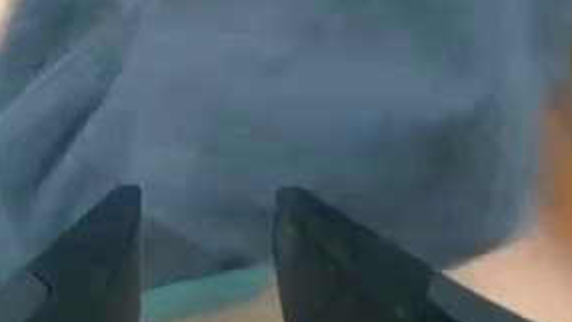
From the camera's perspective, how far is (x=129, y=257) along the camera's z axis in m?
0.079

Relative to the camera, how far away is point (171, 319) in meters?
0.370

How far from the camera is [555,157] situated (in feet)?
1.309

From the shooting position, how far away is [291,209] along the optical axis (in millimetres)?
102

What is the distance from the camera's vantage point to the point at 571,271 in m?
0.388

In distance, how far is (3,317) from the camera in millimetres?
59

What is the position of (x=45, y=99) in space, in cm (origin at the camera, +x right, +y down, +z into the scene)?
(-11.5, -2.9, 29.4)

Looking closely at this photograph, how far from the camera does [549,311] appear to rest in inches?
14.89

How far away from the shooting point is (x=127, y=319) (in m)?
0.082

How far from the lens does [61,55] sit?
0.299m
